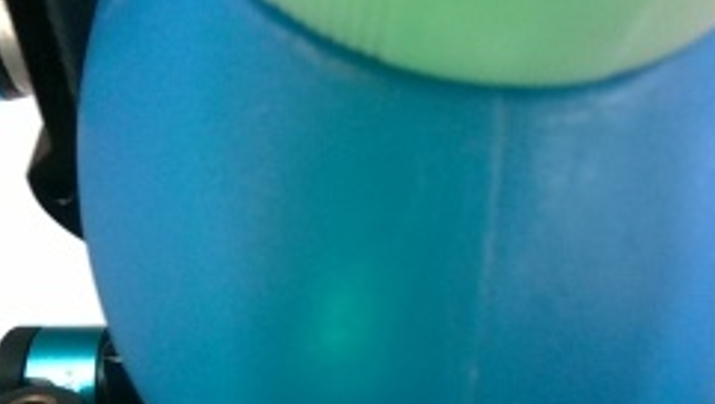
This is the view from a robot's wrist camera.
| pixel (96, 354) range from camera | 82 mm |
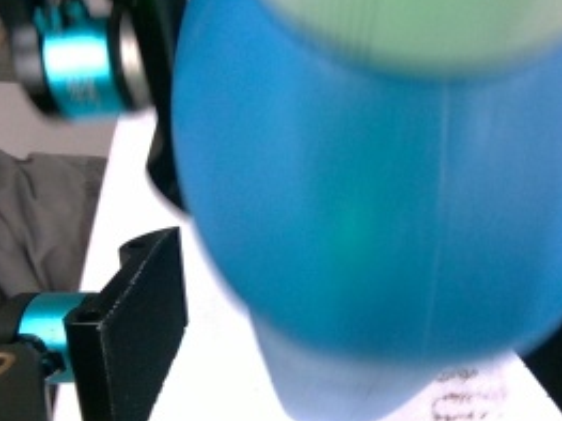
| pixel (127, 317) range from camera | 74 mm |
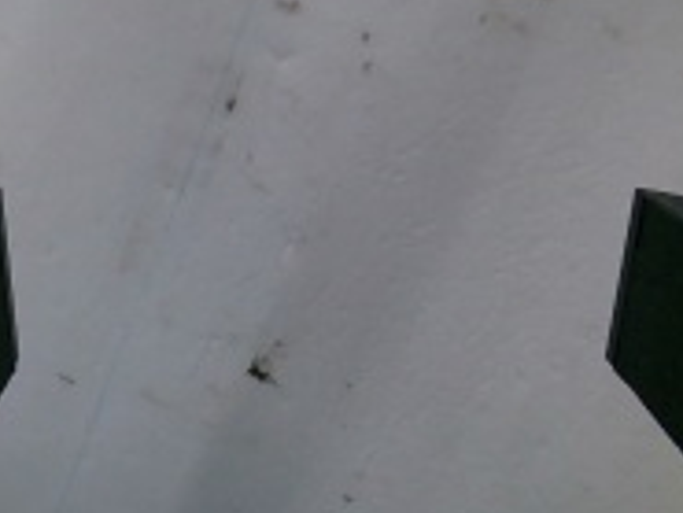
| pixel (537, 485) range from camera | 227 mm |
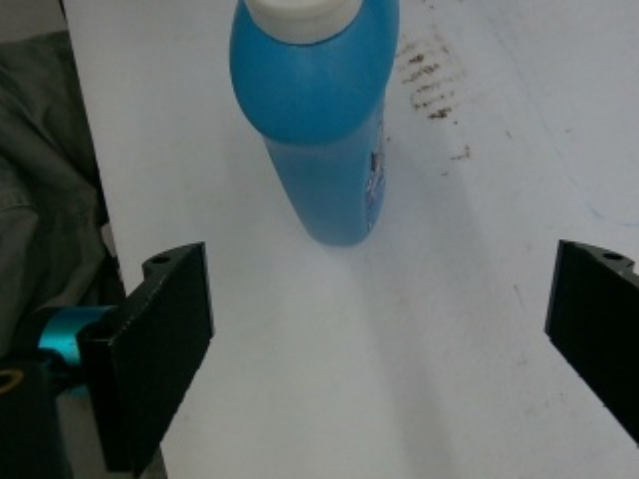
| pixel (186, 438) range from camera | 262 mm |
